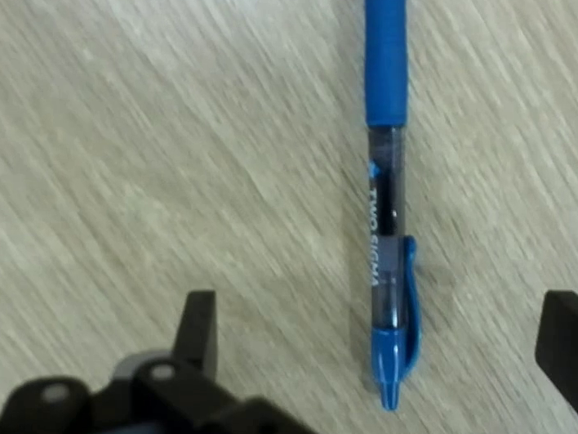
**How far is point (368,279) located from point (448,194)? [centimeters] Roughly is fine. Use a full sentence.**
Measured point to point, point (368,279) and point (448,194) are 3cm apart.

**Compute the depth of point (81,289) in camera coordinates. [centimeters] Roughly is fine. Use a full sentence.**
From the lens, point (81,289) is about 18cm away.

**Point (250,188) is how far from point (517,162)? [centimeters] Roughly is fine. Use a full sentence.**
Point (517,162) and point (250,188) sit about 8cm from each other.

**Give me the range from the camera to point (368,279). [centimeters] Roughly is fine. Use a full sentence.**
Looking through the camera, point (368,279) is about 18cm away.

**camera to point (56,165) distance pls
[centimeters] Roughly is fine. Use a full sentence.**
The distance between the lens and point (56,165) is 17cm.

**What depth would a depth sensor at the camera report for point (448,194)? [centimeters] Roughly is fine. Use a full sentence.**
From the viewpoint of this photo, point (448,194) is 17cm away.

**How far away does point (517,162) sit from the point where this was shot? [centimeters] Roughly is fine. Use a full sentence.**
From the look of it, point (517,162) is 17cm from the camera.

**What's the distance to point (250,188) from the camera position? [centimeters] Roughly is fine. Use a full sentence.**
The camera is separated from point (250,188) by 17cm.

